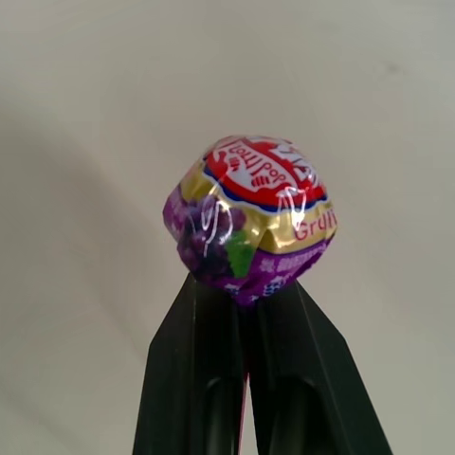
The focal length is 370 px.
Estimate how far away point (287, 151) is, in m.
0.07
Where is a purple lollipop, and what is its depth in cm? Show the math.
Location: (249, 221)
Edge pixels: (191, 272), (307, 162)
Apparent span = √((307 - 191)² + (272 - 162)²) = 160 px
Actual span ≈ 3.0 cm
Depth = focal length · actual span / apparent span = 370 · 3.0 / 160 = 6.9 cm
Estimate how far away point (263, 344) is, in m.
0.07
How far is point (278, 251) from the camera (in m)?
0.06
